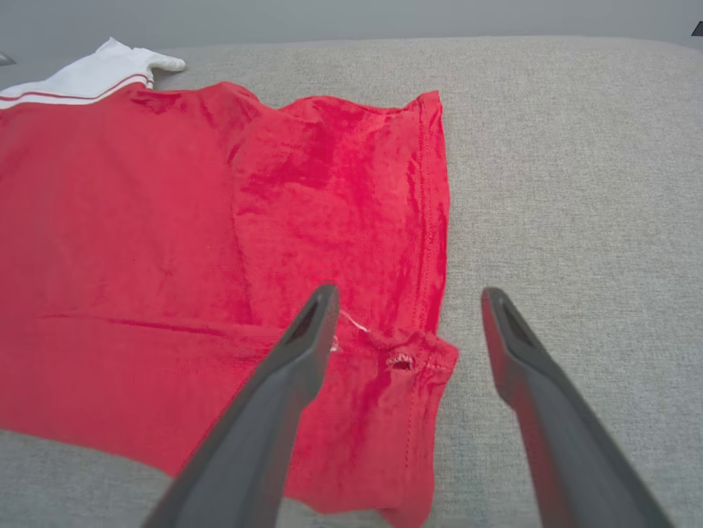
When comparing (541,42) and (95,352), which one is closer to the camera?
(95,352)

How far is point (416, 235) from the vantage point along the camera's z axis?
0.196 m

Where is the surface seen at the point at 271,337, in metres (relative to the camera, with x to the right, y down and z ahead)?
(-0.036, 0.034, 0.171)

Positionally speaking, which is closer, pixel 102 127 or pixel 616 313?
pixel 616 313

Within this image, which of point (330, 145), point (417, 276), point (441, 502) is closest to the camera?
point (441, 502)

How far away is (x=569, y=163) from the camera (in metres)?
0.216

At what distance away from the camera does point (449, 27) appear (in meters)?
0.435

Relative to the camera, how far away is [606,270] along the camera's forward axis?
0.181 meters

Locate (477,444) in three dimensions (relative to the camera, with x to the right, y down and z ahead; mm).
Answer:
(57, 82, 157)

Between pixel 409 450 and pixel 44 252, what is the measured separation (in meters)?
0.234

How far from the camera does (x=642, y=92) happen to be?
241 millimetres

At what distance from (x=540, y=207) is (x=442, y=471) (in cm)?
15.3

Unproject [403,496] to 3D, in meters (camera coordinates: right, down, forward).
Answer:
(0.020, 0.093, 0.141)

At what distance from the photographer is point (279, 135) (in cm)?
23.6

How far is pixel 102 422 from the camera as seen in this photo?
17.4 cm

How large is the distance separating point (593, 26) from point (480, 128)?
0.326 metres

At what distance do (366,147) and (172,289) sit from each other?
139mm

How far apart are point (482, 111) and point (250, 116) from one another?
0.529ft

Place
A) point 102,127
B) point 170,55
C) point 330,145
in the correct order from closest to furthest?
point 330,145, point 102,127, point 170,55

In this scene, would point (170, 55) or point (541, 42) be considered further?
point (170, 55)

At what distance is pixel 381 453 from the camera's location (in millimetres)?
146

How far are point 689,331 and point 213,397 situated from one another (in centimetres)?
23.5

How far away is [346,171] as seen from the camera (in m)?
0.225
